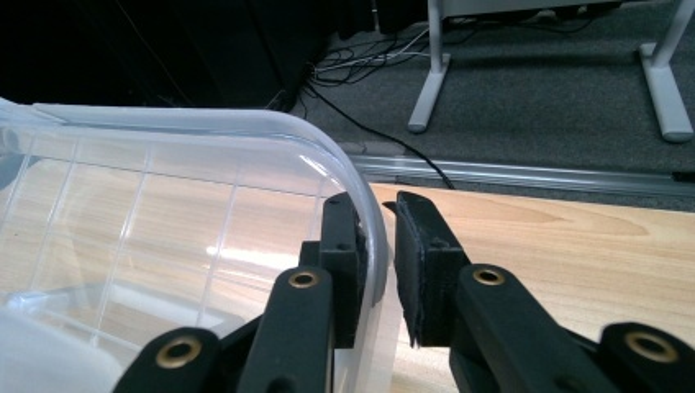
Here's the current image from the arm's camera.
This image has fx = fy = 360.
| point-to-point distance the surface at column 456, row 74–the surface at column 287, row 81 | 73 centimetres. |
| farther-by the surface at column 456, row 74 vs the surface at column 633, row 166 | 47 centimetres. |
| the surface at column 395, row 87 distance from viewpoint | 154 centimetres. |
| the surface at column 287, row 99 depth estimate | 157 centimetres. |
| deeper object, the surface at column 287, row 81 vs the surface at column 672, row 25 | The surface at column 287, row 81. |
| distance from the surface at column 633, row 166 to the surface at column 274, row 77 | 130 centimetres. |
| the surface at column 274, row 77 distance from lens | 149 centimetres. |
